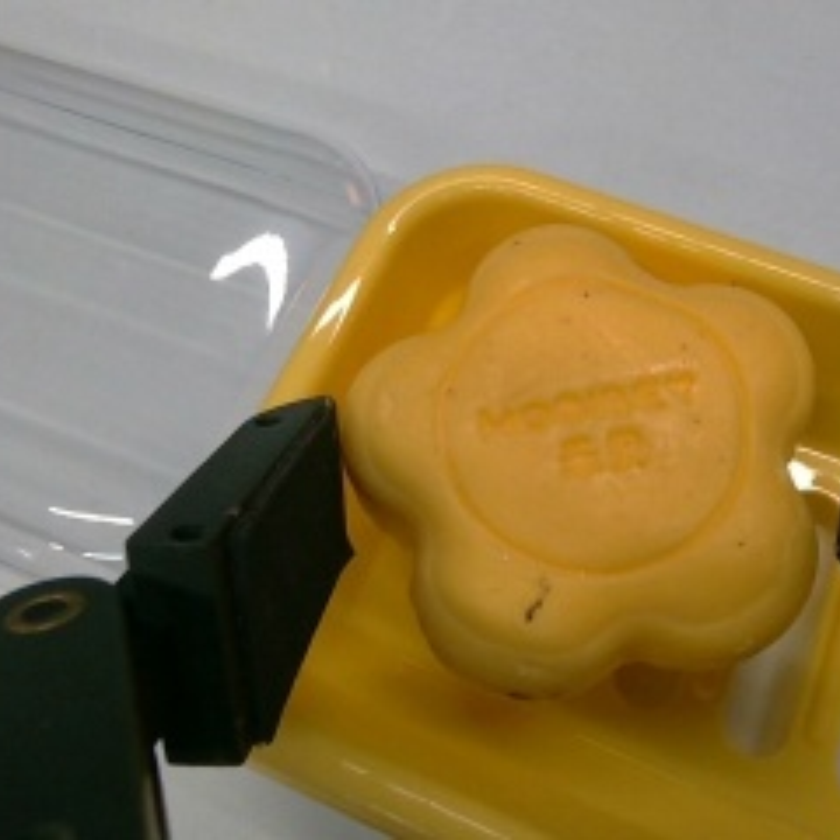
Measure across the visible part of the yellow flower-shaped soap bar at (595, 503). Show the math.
Real size ≈ 5.9 cm
Edge pixels: (546, 230), (624, 660)
Size in pixels = sqrt((624 - 546)^2 + (660 - 230)^2) = 437 px
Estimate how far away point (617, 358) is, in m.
0.095
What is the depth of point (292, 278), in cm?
15.5
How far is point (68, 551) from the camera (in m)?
0.136
